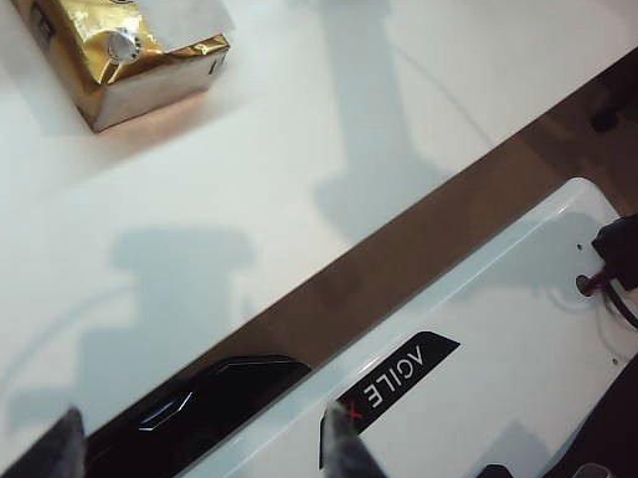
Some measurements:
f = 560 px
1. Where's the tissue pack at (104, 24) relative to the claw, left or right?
Hmm, left.
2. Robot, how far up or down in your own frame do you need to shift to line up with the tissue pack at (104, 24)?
Target offset 0.3 in up.
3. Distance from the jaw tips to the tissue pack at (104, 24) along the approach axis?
11.7 in forward.
